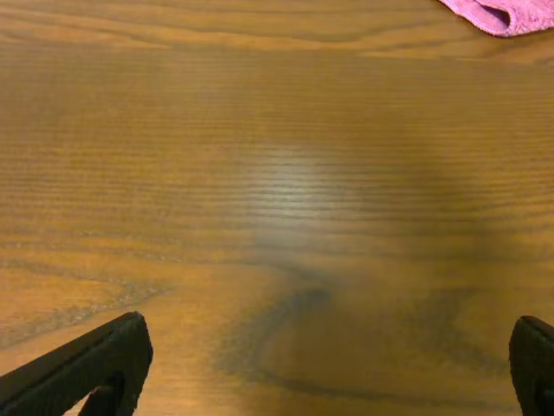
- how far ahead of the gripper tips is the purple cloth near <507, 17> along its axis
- 27.6 cm
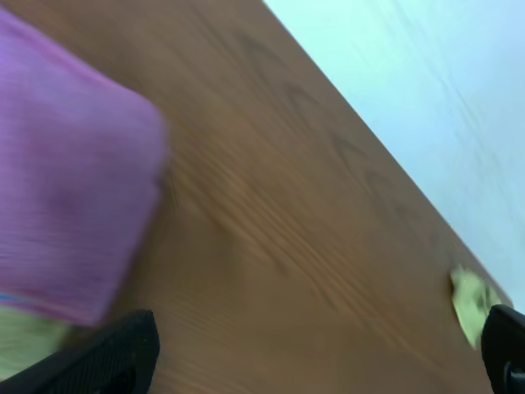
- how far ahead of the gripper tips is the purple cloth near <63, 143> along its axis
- 10.1 cm
